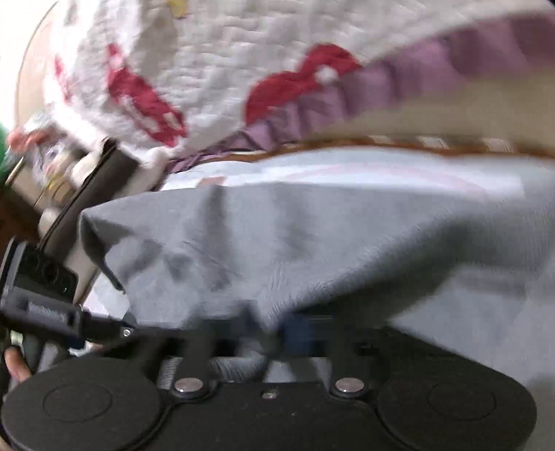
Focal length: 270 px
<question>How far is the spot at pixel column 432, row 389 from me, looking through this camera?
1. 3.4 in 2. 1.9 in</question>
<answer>2.</answer>
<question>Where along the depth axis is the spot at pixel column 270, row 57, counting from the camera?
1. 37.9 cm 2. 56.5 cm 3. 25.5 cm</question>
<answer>3.</answer>
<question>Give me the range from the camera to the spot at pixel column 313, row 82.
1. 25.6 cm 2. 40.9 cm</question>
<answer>1.</answer>
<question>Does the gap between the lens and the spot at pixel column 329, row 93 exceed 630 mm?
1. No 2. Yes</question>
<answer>1.</answer>
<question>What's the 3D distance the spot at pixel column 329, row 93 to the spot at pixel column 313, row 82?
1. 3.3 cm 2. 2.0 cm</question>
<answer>2.</answer>
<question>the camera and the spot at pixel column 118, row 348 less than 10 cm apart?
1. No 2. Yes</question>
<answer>2.</answer>
